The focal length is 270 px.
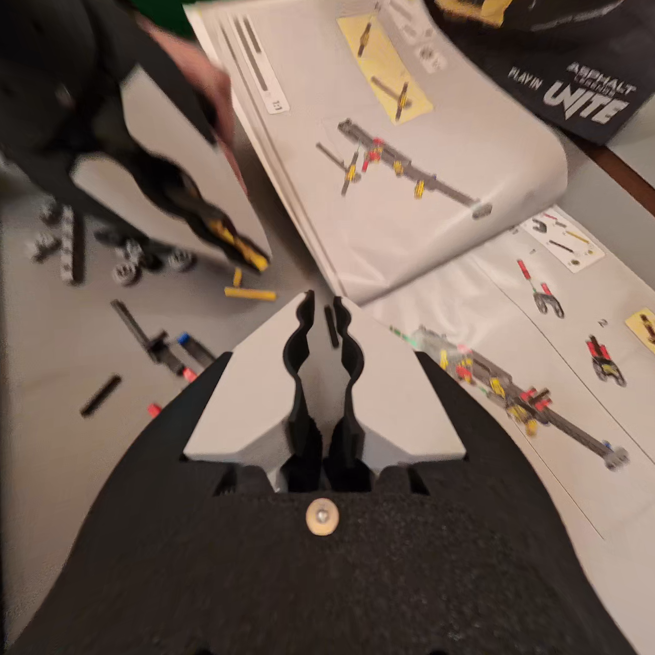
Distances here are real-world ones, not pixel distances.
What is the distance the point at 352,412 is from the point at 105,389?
0.198m

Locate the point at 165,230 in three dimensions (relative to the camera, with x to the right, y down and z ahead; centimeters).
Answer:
(-9.1, -5.4, 15.4)

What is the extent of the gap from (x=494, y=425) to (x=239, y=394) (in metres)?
0.069

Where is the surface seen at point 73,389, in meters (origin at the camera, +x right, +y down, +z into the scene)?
(-0.179, 0.043, 0.194)

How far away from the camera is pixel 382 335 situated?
103mm

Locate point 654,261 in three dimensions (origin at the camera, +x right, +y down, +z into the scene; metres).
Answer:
(0.238, -0.048, 0.201)

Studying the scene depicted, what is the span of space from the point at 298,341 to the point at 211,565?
6.7cm

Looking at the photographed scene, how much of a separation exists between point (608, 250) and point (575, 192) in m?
0.058

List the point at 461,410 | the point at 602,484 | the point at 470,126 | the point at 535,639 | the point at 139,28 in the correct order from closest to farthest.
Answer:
the point at 535,639, the point at 461,410, the point at 139,28, the point at 602,484, the point at 470,126

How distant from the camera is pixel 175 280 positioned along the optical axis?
0.219 metres

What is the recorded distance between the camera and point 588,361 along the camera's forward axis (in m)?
0.178

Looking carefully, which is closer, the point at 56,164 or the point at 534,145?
the point at 56,164

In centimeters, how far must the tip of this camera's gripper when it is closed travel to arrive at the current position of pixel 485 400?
12.0

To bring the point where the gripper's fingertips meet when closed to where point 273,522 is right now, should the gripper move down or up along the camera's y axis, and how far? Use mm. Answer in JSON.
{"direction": "down", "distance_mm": 50}

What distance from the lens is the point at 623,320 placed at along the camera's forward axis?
0.605 feet

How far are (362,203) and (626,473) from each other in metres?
0.236

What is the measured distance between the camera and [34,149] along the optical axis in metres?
0.131

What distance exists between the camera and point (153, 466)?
6.1cm

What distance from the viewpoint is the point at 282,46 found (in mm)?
231

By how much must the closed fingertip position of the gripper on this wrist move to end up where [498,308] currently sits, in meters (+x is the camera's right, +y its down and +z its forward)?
(0.120, 0.002, 0.040)

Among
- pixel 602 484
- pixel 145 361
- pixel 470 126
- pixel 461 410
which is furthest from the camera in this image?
pixel 470 126

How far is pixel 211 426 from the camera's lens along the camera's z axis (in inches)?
2.76

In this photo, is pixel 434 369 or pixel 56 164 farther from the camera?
pixel 56 164

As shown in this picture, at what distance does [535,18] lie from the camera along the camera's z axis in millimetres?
212

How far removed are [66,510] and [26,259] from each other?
20.5cm

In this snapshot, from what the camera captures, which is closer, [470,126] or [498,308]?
[498,308]

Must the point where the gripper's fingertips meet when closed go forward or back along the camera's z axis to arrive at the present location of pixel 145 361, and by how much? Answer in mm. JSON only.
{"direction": "forward", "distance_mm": 46}
